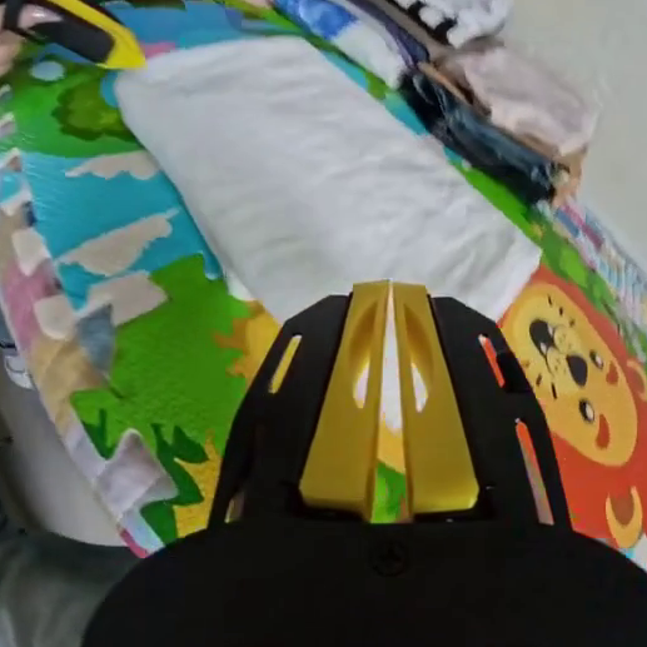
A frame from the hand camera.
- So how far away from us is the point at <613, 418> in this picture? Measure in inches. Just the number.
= 17.3
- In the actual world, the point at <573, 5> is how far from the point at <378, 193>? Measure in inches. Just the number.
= 42.2
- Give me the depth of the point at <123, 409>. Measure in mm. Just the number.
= 262
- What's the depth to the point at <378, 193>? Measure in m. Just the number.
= 0.397
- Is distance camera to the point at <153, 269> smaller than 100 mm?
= no
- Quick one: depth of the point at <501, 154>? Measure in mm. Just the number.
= 665
